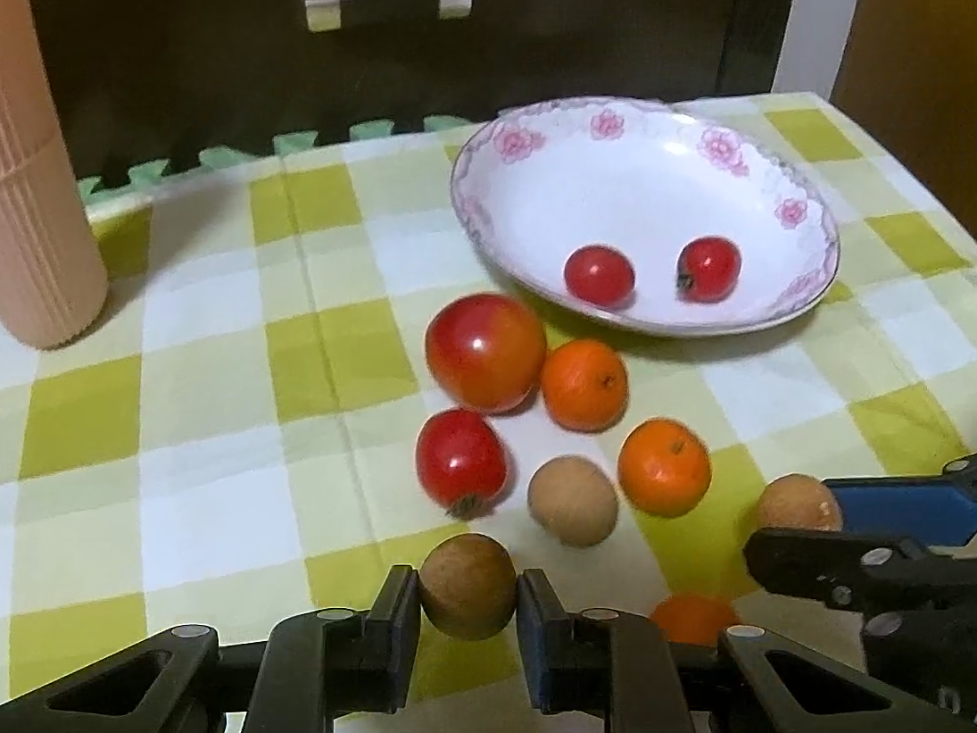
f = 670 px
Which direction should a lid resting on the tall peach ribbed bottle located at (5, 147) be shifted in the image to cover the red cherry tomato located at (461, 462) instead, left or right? Right.
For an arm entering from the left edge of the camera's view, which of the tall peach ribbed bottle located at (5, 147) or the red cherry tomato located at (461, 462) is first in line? The tall peach ribbed bottle.
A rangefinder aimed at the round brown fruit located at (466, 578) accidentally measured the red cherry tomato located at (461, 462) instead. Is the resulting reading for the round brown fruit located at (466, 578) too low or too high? Too high.
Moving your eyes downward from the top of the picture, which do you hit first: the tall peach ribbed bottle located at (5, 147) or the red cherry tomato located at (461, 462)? The tall peach ribbed bottle.
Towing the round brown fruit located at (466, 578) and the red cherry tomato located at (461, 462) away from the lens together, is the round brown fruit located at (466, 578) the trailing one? Yes.
